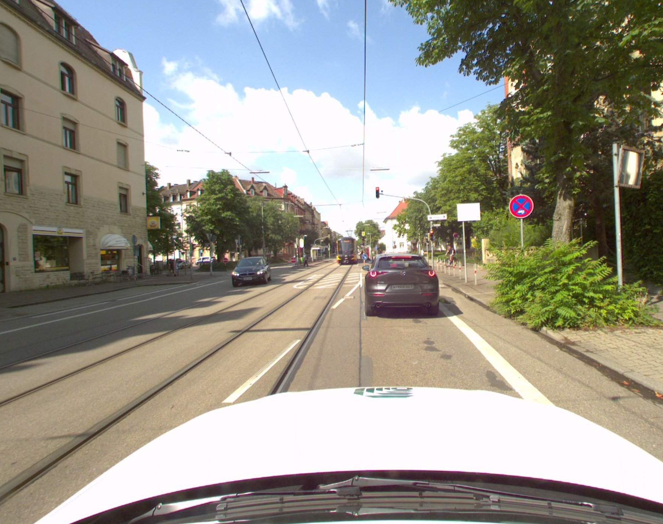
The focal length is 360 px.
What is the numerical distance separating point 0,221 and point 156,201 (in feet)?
68.7

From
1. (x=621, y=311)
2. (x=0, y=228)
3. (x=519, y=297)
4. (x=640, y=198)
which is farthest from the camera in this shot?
(x=0, y=228)

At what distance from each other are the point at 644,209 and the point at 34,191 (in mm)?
28421

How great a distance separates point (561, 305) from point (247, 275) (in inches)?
653

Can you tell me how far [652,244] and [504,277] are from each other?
4.17 m

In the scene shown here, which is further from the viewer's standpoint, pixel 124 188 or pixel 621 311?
pixel 124 188

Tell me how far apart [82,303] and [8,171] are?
40.7 feet

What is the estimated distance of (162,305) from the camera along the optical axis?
13617 mm

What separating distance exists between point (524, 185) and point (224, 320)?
38.3ft

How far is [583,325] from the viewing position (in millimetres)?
6099

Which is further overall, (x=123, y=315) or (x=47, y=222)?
(x=47, y=222)

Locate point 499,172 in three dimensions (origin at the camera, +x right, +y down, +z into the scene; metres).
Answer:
(17.32, -9.03, 34.55)

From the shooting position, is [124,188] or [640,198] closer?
[640,198]

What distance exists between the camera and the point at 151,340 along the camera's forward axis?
7.47 meters

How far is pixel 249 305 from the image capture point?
11722 millimetres

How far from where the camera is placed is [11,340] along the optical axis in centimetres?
888

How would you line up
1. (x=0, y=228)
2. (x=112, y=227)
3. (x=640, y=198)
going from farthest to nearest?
1. (x=112, y=227)
2. (x=0, y=228)
3. (x=640, y=198)

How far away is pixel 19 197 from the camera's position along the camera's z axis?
21.6m

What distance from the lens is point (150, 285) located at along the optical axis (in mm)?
25186

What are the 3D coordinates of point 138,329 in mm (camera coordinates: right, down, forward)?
(-4183, 1473, 8745)

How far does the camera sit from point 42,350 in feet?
24.3

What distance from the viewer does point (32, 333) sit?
9.68 meters

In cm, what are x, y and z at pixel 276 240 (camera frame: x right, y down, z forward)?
(-959, -397, 6844)
